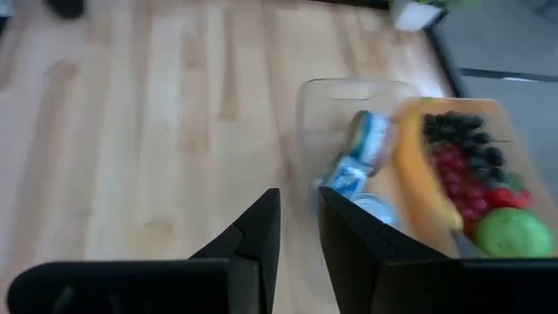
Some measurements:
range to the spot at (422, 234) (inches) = 15
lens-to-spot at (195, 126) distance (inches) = 15
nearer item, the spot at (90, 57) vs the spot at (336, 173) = spot at (336, 173)
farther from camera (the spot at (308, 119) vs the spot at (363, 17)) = spot at (363, 17)
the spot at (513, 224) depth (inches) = 13
